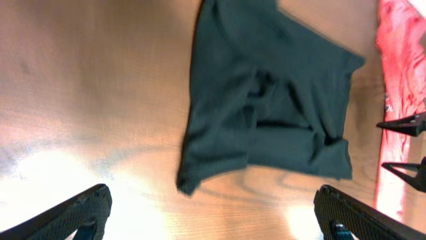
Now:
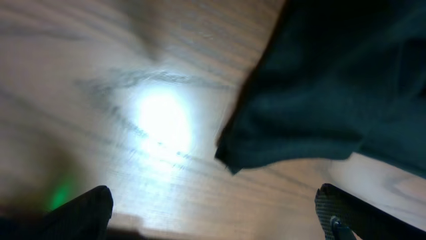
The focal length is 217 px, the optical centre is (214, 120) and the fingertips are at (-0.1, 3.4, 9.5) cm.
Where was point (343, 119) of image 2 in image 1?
[234, 146]
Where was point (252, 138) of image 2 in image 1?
[194, 165]
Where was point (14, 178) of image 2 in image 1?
out of view
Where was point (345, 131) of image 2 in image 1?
[238, 153]
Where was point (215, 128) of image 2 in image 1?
[173, 173]
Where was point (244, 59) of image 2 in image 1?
[179, 129]
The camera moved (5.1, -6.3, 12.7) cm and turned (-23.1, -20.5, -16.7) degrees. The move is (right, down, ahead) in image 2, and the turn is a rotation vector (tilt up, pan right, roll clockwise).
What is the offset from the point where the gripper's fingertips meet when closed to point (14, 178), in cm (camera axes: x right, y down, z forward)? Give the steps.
In image 1: out of view, so can't triangulate
Depth by eye ≈ 18.1 cm
Right of the camera ≈ -16.9 cm
Down from the camera ≈ 4.9 cm
From the fingertips = (right, down, depth) - fingertips = (-16.9, 4.9, 18.1) - (-0.1, 3.4, 9.5) = (-16.8, 1.5, 8.6) cm
Between the fingers? no
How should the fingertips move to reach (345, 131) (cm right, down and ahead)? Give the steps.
In image 1: (238, 153)
Lens distortion: small
Corrected for the turn = (238, 153) rotated by (23.1, 20.5, 16.7) degrees = (326, 82)
Disparity in y = 82 - 131 = -49 px
Pixels from centre = 82 - 120 = -38 px
Depth = (focal length * move down - pixels from centre * move ahead) / disparity = (217 * (-6.3) - (-38) * 12.7) / (-49) = (-1367.1 - (-482.6)) / (-49) = -884.5 / (-49) = 18.1 cm
Right of the camera = (x - centre x) * depth / focal length = (345 - 214) * 18.1 / 217 = 10.9 cm
Down from the camera = (y - centre y) * depth / focal length = (131 - 120) * 18.1 / 217 = 0.9 cm
From the fingertips = (right, down, depth) - fingertips = (10.9, 0.9, 18.1) - (-0.1, 3.4, 9.5) = (11.0, -2.5, 8.6) cm
Between the fingers? no
